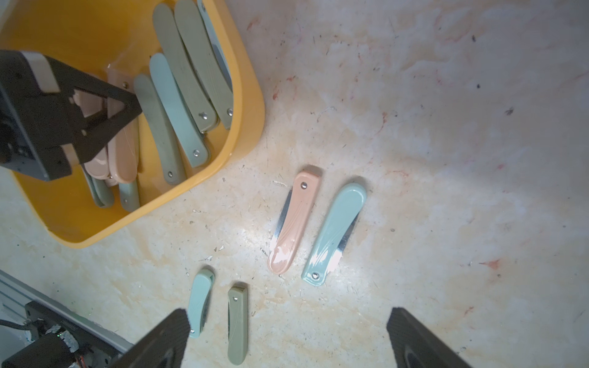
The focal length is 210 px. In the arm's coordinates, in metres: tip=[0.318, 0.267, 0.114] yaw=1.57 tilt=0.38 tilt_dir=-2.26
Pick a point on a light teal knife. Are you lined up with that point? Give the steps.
Light teal knife: at (338, 224)
Where the gripper would land: (322, 232)
Error right in the image ~ 0.013 m
Error up in the image ~ 0.009 m
Image right, in the arm's axes = (cos(yaw), sin(yaw)) = (cos(1.57), sin(1.57)) = (0.001, 1.000)
Image up, in the arm's axes = (-sin(yaw), cos(yaw)) = (-1.000, 0.001)
Move = error right * image right + error up * image up = 0.013 * (0.001, 1.000) + 0.009 * (-1.000, 0.001) = (-0.009, 0.013) m
Goal = tip + move = (0.318, 0.267) + (-0.009, 0.013) = (0.309, 0.280) m
Distance to move = sqrt((-0.009)**2 + 0.013**2) = 0.016 m
Lined up (within 0.02 m)? 0.016 < 0.02, so yes
